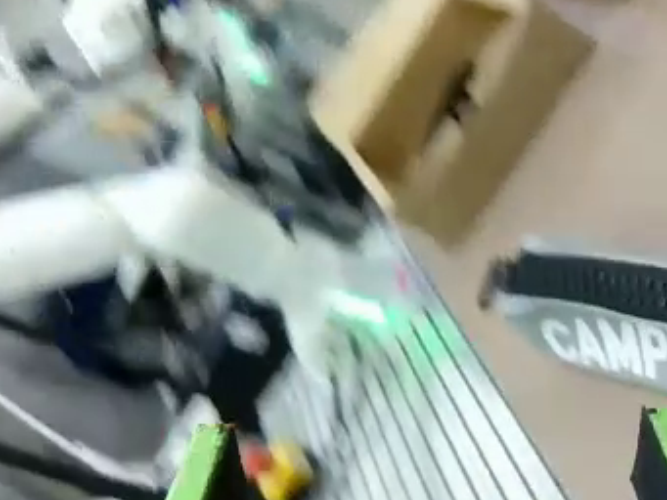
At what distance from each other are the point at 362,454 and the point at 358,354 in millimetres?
142

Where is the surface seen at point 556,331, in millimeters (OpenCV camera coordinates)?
(147, 54, 454)

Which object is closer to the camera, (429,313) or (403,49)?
(403,49)

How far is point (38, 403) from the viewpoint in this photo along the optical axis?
3772 mm

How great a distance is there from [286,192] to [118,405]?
2.08 meters

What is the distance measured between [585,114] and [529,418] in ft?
0.88

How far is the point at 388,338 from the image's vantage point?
3.201 ft

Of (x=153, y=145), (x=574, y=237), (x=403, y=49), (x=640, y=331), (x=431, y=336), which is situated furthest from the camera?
(x=153, y=145)

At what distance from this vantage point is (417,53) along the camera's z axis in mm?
771

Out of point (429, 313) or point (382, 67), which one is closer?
point (382, 67)

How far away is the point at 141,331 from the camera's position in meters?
3.50

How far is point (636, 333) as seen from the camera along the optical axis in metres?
0.40

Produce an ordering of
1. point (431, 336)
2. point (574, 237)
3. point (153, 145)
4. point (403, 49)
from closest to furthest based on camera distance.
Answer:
point (574, 237)
point (403, 49)
point (431, 336)
point (153, 145)

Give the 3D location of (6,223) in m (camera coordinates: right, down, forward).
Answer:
(-0.406, -0.032, 0.821)

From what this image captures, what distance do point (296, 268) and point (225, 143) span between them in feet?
5.54

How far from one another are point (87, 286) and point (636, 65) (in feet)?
10.20

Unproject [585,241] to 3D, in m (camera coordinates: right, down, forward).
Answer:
(0.194, -0.007, 0.525)

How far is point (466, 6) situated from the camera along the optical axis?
29.70 inches

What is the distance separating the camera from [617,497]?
40.5cm

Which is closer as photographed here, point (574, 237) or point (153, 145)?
point (574, 237)

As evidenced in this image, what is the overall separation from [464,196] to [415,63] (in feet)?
0.67

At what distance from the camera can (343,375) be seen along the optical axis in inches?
38.48

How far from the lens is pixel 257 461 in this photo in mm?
1005
